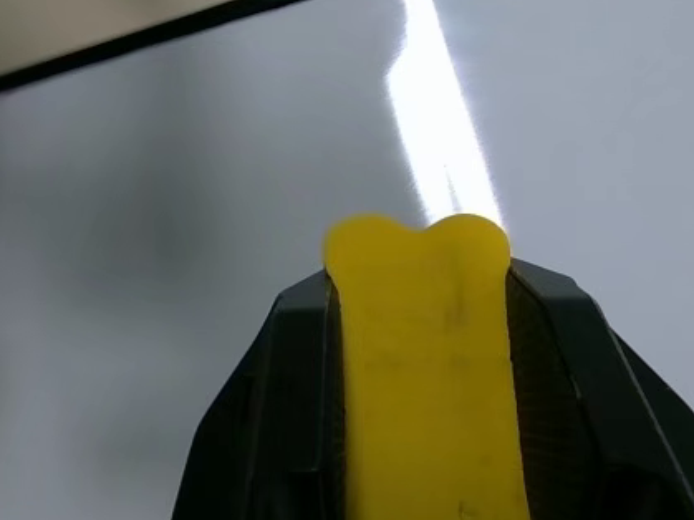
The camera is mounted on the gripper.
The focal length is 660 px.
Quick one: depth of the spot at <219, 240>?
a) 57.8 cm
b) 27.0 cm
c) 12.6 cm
c
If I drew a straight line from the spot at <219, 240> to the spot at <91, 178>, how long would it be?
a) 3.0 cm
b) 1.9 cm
a
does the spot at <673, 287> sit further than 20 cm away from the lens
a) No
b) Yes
a
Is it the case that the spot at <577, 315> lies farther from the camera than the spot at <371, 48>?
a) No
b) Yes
a
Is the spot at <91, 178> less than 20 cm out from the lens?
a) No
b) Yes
b
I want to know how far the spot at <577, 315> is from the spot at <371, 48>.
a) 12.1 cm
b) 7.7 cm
b
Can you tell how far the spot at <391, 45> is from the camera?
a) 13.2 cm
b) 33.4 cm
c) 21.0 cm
a
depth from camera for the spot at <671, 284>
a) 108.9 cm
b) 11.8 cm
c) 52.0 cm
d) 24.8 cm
b
